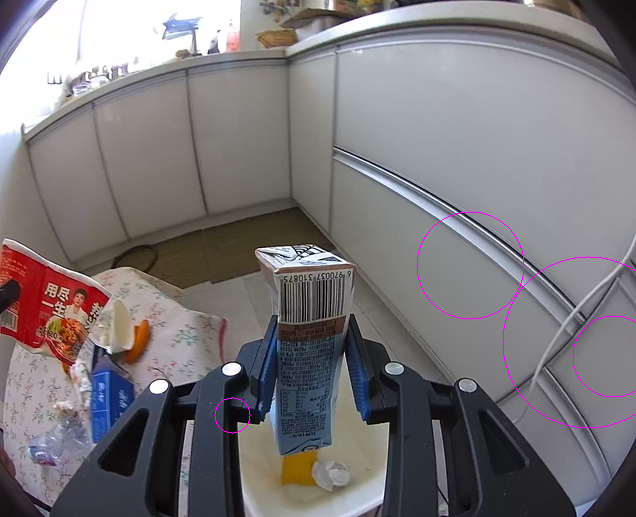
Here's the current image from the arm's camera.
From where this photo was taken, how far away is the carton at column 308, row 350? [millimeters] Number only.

96

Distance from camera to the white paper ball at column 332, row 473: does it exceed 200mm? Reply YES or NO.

YES.

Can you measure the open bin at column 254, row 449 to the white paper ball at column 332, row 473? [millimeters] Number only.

150

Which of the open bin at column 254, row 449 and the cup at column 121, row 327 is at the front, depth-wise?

cup

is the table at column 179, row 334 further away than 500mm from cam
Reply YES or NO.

NO.

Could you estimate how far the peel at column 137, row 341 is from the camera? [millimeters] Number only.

307

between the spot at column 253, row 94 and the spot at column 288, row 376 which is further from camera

spot at column 253, row 94

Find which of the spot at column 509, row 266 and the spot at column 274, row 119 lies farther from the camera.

spot at column 274, row 119

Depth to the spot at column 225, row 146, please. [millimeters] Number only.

869

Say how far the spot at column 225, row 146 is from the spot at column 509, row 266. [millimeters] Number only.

997

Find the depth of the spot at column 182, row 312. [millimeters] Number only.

387

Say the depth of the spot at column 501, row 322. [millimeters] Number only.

312

